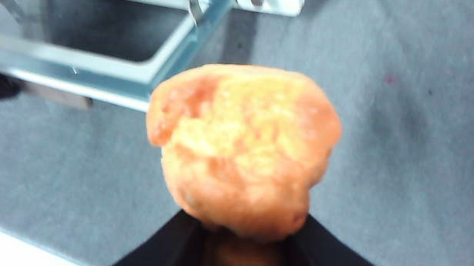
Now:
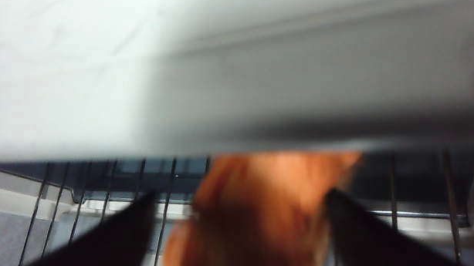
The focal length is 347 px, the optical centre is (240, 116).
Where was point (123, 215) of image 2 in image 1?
on the gripper
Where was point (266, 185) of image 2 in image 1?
out of view
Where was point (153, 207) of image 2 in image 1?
on the gripper
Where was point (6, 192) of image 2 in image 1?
out of view
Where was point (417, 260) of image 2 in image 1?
on the gripper
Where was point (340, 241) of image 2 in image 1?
on the gripper
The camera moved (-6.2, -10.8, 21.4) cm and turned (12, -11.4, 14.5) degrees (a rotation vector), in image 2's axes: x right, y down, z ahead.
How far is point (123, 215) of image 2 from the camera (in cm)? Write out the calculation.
Same point in image 1: it moves with the camera, so can't triangulate
Estimated depth ≈ 9.9 cm
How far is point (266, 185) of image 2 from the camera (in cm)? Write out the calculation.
Same point in image 1: out of view, so can't triangulate
Estimated depth ≈ 11.3 cm
